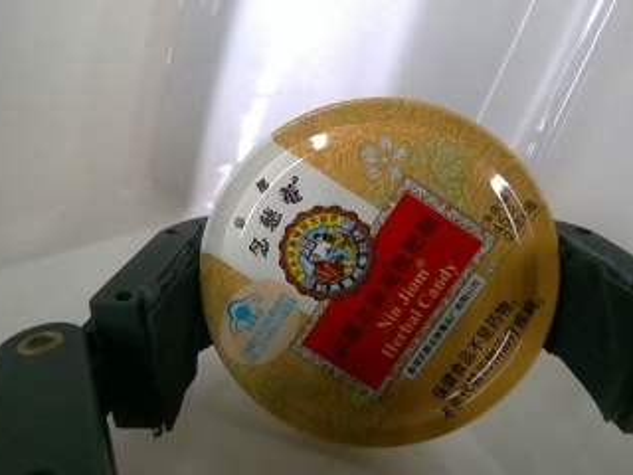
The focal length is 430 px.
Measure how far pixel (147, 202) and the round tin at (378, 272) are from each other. 136 mm.
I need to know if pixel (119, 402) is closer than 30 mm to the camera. Nope.
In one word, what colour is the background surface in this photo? White
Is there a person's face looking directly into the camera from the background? No, there is no person in the background.
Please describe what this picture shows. A dark gripper holds a round, gold-coloured tin of Nin Jiom Herbal Candy in front of a shiny white background.
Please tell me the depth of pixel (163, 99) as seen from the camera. 175 mm.
